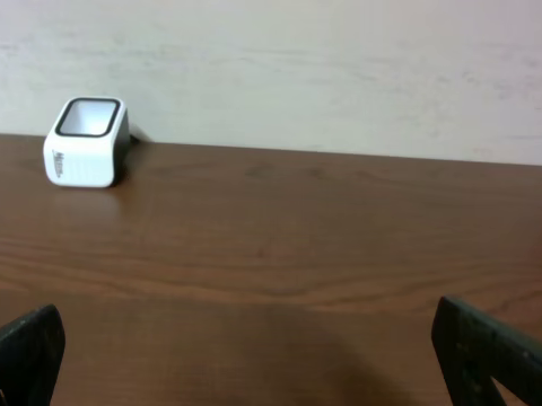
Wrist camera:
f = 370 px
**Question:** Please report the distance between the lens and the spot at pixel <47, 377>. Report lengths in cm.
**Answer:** around 8.1 cm

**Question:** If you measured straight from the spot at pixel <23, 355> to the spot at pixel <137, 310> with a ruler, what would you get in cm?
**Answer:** around 24.6 cm

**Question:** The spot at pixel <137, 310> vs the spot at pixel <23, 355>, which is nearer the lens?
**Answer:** the spot at pixel <23, 355>

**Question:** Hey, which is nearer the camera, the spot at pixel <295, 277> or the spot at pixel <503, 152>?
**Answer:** the spot at pixel <295, 277>

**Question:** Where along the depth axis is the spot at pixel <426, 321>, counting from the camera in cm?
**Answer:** around 32.3 cm

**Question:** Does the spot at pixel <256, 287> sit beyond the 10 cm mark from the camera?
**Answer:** yes

